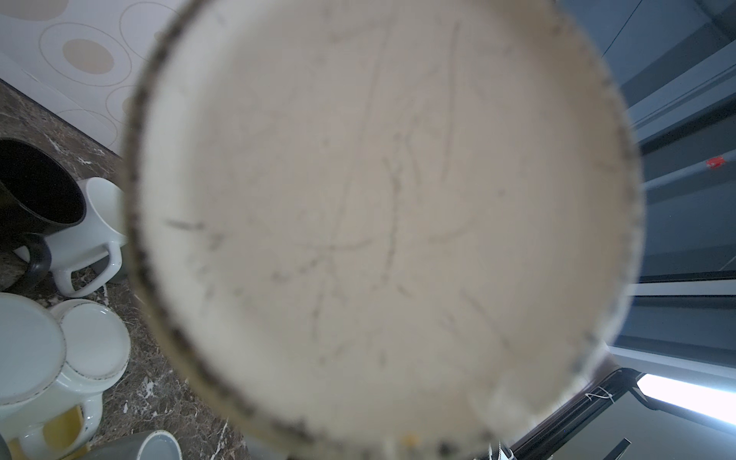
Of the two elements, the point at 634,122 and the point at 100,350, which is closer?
the point at 100,350

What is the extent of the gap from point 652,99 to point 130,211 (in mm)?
2567

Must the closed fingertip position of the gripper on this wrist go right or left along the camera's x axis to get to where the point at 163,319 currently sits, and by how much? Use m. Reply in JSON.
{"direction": "left", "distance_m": 0.051}

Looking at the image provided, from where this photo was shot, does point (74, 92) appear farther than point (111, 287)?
Yes

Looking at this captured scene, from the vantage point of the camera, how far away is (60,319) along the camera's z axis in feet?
0.700

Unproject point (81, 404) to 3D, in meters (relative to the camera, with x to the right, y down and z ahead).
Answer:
(-0.243, 0.139, 0.219)

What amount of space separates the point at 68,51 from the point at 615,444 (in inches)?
49.82

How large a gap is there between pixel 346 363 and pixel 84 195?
0.392 m

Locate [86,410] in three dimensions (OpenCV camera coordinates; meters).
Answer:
(-0.237, 0.143, 0.219)

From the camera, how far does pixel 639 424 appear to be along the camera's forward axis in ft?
1.981

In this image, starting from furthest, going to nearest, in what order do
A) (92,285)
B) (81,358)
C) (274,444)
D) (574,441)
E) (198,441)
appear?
(574,441)
(198,441)
(92,285)
(81,358)
(274,444)

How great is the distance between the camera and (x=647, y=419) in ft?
1.991

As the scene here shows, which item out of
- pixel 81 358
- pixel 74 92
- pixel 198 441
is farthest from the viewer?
pixel 74 92

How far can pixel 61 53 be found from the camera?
1.316ft

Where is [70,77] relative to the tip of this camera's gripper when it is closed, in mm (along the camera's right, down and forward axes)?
(-493, -293, 337)

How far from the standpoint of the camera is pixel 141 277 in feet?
0.223

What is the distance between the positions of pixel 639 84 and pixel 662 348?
1.859 m

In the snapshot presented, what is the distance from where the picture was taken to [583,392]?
0.701 metres

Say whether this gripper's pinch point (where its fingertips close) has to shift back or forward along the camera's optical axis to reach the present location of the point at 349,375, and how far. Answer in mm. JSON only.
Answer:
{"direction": "back", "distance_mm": 25}

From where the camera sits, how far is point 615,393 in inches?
26.76

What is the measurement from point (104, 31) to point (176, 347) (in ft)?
1.940

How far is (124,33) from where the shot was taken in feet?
1.372

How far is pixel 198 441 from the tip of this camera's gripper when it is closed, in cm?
49.9

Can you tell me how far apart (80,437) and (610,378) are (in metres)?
1.066

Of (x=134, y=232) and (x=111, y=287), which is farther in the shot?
(x=111, y=287)

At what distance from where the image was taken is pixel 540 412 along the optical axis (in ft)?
0.252

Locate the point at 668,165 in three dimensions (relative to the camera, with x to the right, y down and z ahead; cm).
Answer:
(232.8, -47.5, 196.6)
